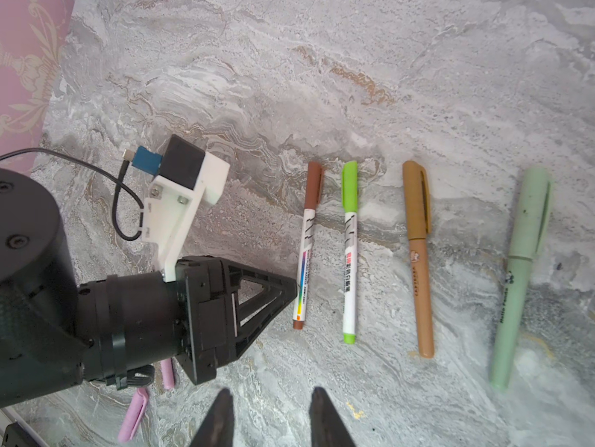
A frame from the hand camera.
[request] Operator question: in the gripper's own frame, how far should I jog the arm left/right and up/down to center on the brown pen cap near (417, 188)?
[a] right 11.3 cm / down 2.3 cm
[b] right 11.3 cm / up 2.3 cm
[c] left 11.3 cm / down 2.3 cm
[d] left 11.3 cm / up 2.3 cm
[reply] [b] right 11.3 cm / up 2.3 cm
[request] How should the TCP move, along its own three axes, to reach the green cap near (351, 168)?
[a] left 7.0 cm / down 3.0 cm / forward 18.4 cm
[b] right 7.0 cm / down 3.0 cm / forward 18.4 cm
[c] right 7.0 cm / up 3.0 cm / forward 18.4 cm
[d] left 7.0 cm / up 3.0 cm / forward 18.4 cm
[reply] [c] right 7.0 cm / up 3.0 cm / forward 18.4 cm
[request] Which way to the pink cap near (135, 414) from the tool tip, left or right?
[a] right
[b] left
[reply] [b] left
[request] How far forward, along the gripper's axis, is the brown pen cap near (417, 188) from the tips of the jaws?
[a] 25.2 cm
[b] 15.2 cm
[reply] [b] 15.2 cm
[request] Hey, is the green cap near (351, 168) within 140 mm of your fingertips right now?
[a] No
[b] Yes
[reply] [a] No
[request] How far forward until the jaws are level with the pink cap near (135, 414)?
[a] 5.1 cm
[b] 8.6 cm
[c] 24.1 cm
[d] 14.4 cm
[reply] [d] 14.4 cm
